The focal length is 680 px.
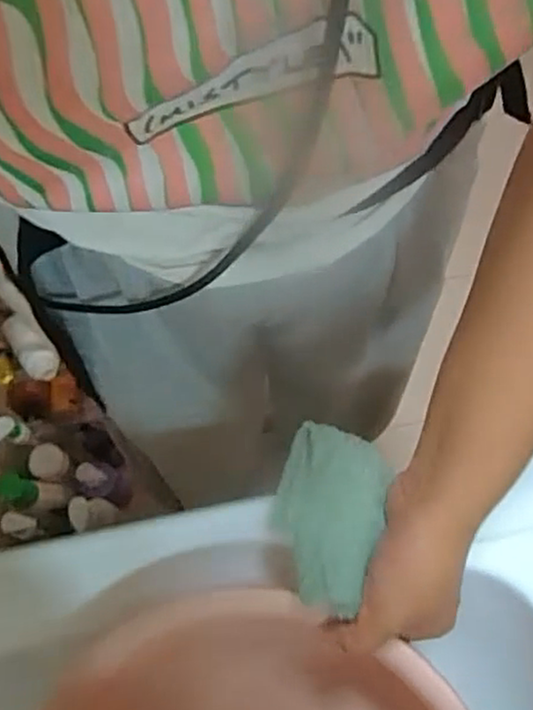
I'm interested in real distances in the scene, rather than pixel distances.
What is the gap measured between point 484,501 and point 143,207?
219 millimetres

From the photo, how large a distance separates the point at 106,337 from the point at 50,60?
0.314 metres

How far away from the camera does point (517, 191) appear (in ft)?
1.106

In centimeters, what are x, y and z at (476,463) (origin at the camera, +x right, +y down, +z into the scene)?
(10.5, 5.5, 33.2)

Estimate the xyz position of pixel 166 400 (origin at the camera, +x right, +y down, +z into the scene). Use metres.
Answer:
(-0.087, 0.043, 0.606)

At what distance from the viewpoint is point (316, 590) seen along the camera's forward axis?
37.3cm

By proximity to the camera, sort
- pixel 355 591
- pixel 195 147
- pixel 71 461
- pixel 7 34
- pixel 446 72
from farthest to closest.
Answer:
pixel 71 461
pixel 355 591
pixel 195 147
pixel 446 72
pixel 7 34

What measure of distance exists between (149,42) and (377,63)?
0.075 metres

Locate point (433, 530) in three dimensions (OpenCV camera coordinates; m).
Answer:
(0.088, 0.094, 0.348)

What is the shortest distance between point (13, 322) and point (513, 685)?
0.845 metres

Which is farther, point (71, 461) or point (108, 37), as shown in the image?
point (71, 461)

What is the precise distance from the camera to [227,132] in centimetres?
25.6

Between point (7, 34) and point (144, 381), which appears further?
point (144, 381)

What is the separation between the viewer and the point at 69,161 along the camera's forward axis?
0.245 meters

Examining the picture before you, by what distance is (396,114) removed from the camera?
0.251 meters

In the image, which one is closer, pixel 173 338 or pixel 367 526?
pixel 367 526

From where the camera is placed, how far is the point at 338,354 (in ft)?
2.044

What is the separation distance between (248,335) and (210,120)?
0.895 ft

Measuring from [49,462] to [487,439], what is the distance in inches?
39.16

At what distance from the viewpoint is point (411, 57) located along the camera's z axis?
0.229 metres

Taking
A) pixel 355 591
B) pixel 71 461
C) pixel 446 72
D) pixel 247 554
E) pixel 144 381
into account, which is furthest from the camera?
pixel 71 461

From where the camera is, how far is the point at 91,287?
0.464 meters

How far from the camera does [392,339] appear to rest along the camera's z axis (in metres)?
0.601
